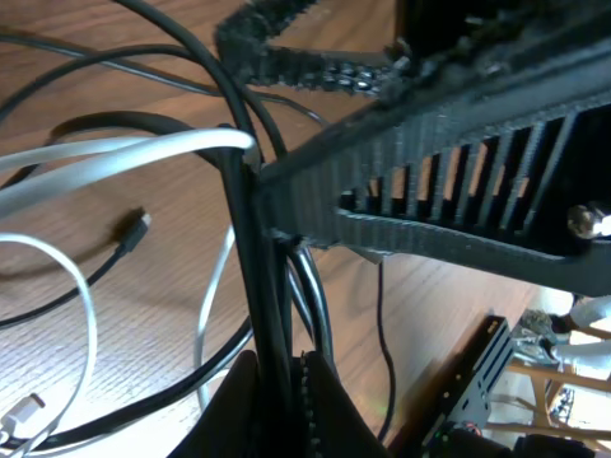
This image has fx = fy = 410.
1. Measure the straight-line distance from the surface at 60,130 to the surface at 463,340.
approximately 49.9 centimeters
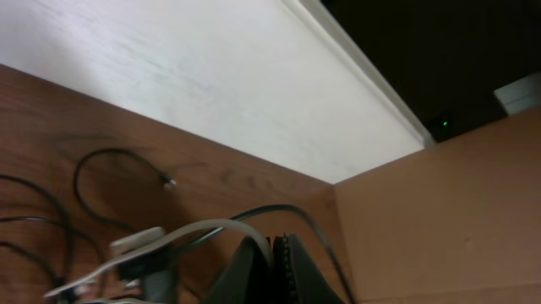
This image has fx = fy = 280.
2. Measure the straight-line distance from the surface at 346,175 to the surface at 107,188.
approximately 78.5 centimeters
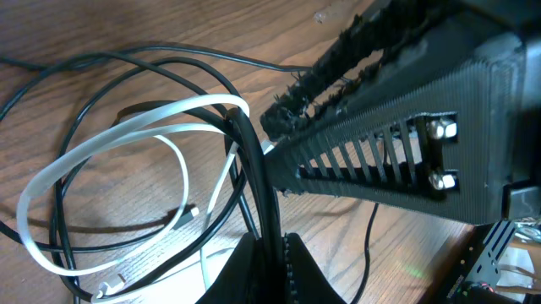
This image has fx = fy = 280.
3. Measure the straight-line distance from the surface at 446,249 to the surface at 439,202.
approximately 43.8 centimeters
